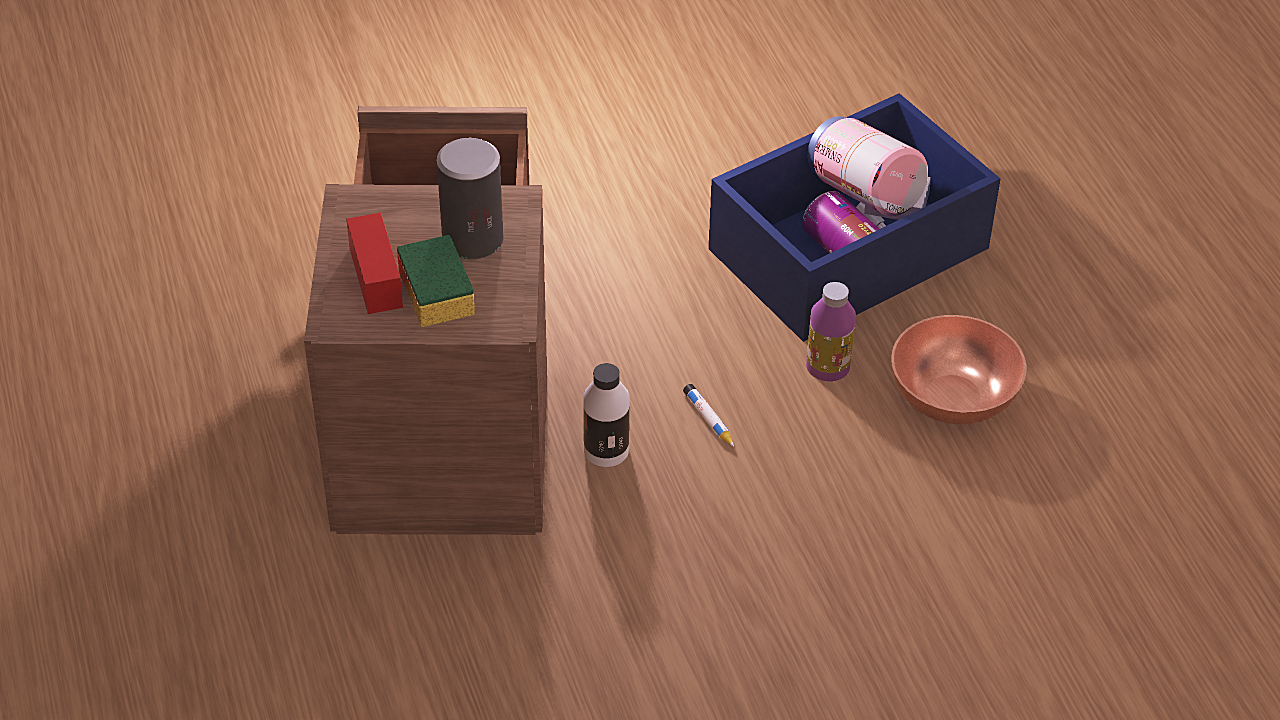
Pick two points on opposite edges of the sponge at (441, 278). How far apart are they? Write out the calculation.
Real span ≈ 6.6 cm
Edge pixels: (407, 292), (464, 269)
Apparent span = √((464 − 407)² + (292 − 269)²) = 61 px
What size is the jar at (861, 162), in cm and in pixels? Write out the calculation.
Real span ≈ 15.9 cm
Edge pixels: (812, 137), (922, 193)
Apparent span = √((922 − 812)² + (193 − 137)²) = 123 px
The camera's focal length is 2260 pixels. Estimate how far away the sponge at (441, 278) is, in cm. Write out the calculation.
Distance = focal length × real span ÷ apparent span = 2260 × 6.6 ÷ 61 = 244.5 cm
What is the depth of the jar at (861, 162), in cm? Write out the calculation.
Distance = focal length × real span ÷ apparent span = 2260 × 15.9 ÷ 123 = 292.1 cm
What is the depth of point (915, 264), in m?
2.820
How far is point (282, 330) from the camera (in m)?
2.783
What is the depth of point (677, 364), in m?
2.750
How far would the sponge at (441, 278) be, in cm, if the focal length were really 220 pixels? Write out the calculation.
Distance = focal length × real span ÷ apparent span = 220 × 6.6 ÷ 61 = 23.8 cm
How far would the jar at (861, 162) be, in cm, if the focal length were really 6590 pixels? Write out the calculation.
Distance = focal length × real span ÷ apparent span = 6590 × 15.9 ÷ 123 = 851.9 cm
